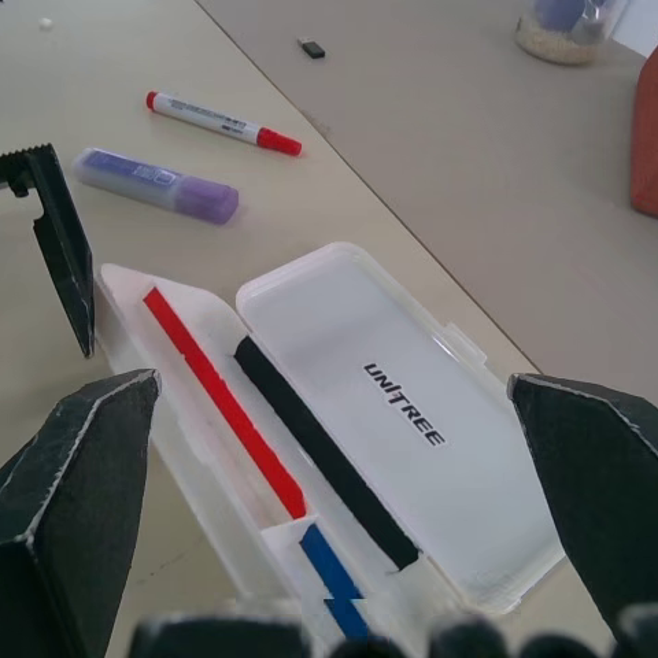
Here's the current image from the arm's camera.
What's the physical length of the purple marker at x=158, y=183 in millimeters? -> 109
Confirm or deny: the purple marker at x=158, y=183 is wider than 50 millimeters. Answer yes or no. -> No.
Can you tell how far the purple marker at x=158, y=183 is from the camera in millimeters? -> 335
Need depth of the red marker at x=222, y=121 from the camera. I need it in millimeters. -> 394
